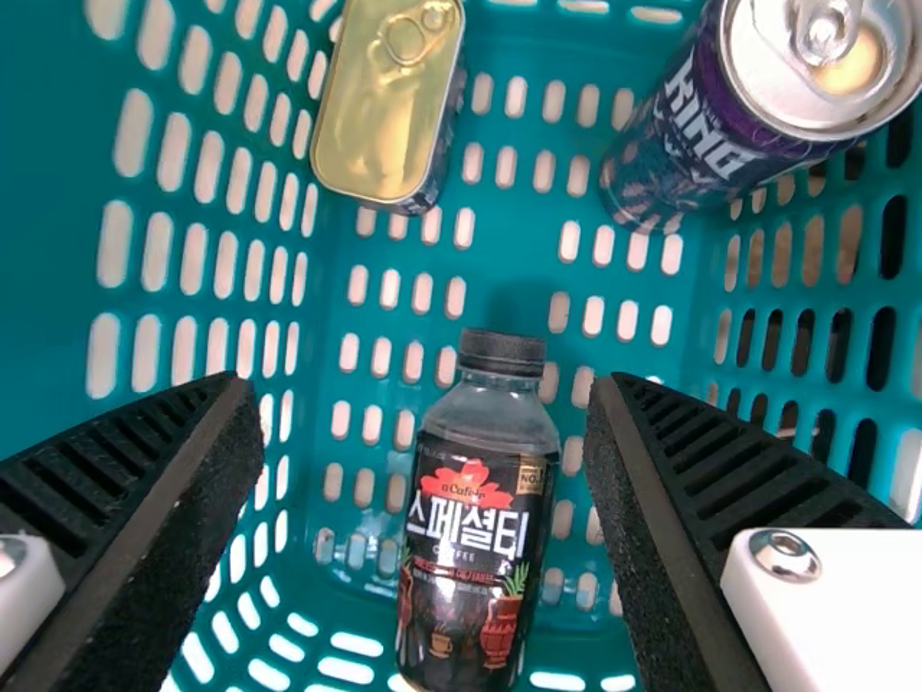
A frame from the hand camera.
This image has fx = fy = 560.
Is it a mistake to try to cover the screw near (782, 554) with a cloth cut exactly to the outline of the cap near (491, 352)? no
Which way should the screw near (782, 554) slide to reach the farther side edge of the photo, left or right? left
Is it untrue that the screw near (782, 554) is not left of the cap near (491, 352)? no
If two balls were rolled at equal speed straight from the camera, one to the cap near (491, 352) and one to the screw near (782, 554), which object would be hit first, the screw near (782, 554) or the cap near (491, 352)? the screw
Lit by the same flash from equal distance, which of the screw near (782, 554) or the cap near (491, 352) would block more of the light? the cap
